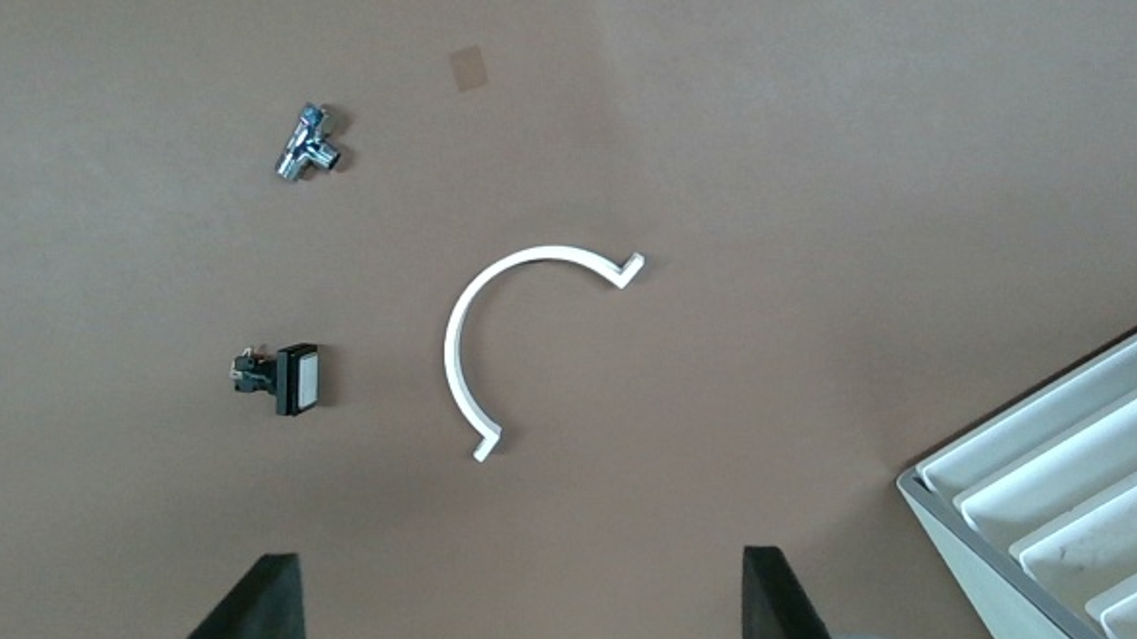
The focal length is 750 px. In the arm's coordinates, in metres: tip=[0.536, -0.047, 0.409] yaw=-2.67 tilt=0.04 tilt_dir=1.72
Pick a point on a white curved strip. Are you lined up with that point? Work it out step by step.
White curved strip: at (543, 255)
Where the gripper would land: (567, 296)
Gap right in the picture ≈ -0.018 m
Gap up in the picture ≈ 0.033 m
Picture right, in the arm's axes = (cos(yaw), sin(yaw)) = (cos(-2.67), sin(-2.67)) = (-0.891, -0.454)
Picture up, in the arm's axes = (-sin(yaw), cos(yaw)) = (0.454, -0.891)
Move = gap right * picture right + gap up * picture up = -0.018 * (-0.891, -0.454) + 0.033 * (0.454, -0.891) = (0.031, -0.021) m
New position = tip + move = (0.536, -0.047) + (0.031, -0.021) = (0.567, -0.068) m
Length of the move = sqrt(0.031^2 + (-0.021)^2) = 0.037 m
Lined up (within 0.02 m)? 0.037 >= 0.02, so no
